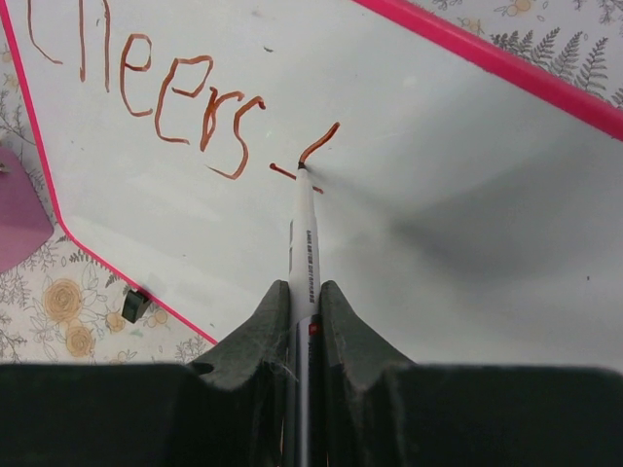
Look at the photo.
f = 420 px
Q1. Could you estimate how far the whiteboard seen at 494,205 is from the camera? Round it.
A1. 15 cm or so.

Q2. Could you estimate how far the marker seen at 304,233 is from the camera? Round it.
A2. 15 cm or so.

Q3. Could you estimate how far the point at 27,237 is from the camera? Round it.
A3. 37 cm or so.

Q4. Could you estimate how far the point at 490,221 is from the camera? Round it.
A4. 15 cm or so.

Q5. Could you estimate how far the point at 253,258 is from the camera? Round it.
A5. 24 cm or so.

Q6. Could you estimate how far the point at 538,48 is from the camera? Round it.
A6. 35 cm or so.

